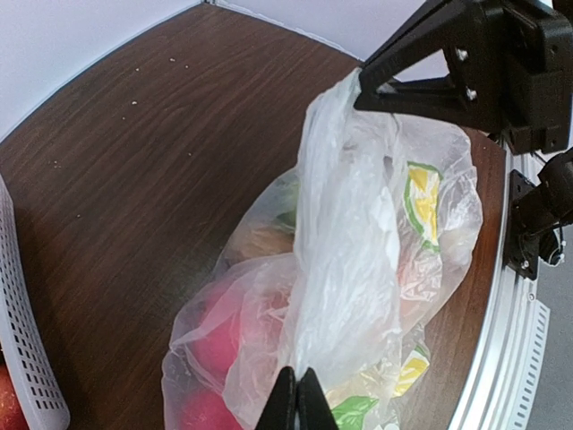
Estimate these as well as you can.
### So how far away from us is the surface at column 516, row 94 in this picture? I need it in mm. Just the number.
100

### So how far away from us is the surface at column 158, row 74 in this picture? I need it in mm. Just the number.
395

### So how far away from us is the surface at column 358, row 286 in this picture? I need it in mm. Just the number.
103

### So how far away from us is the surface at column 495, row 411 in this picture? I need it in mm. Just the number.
249

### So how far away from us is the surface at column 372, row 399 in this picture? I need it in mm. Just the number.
113

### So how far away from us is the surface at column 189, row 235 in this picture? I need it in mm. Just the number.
292

